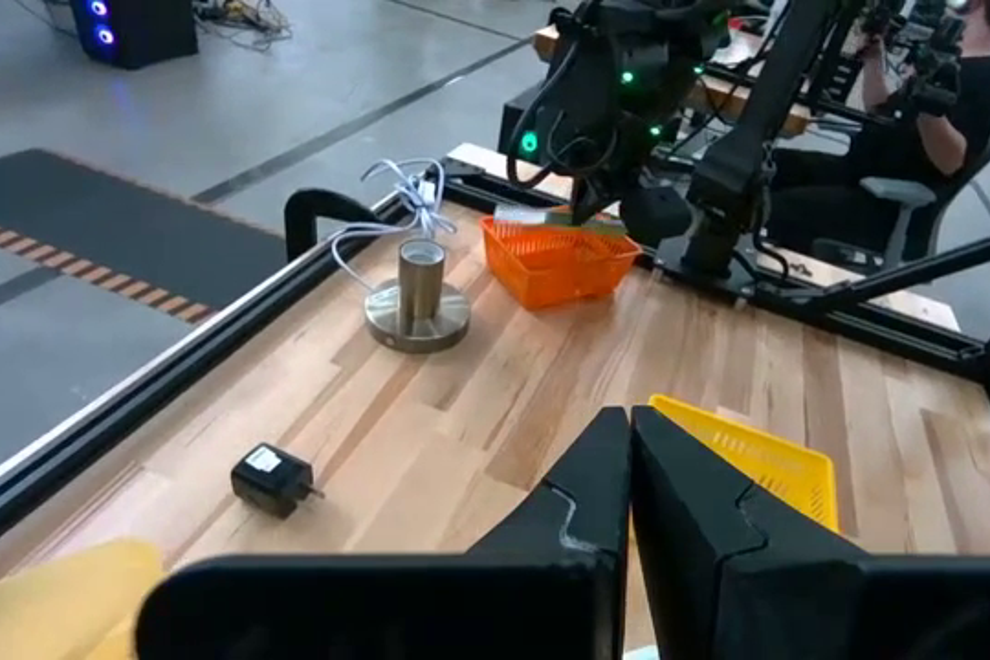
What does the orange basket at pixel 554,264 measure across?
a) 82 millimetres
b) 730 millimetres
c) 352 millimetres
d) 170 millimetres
a) 82 millimetres
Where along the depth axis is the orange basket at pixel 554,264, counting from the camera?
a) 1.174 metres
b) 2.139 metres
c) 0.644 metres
c) 0.644 metres
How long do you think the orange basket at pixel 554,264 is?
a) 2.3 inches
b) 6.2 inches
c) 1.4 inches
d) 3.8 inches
b) 6.2 inches
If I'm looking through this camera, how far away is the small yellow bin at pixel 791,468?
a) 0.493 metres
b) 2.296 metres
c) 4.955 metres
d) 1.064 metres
a) 0.493 metres
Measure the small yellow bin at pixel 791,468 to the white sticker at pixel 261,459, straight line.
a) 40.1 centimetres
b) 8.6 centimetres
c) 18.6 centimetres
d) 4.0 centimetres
a) 40.1 centimetres
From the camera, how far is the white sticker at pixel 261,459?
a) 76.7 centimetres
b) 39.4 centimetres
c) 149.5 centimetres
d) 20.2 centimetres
b) 39.4 centimetres
